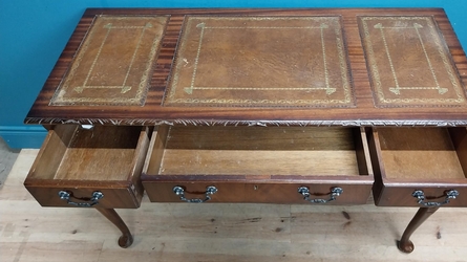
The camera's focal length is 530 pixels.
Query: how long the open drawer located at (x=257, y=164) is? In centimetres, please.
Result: 60.1 cm
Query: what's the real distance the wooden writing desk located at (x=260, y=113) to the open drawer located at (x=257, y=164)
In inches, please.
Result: 8.0 in
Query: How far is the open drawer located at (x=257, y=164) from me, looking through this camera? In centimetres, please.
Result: 143.3 cm
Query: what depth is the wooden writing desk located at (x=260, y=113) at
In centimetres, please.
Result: 127.5 cm
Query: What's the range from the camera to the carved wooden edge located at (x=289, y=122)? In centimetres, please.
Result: 125.8 cm
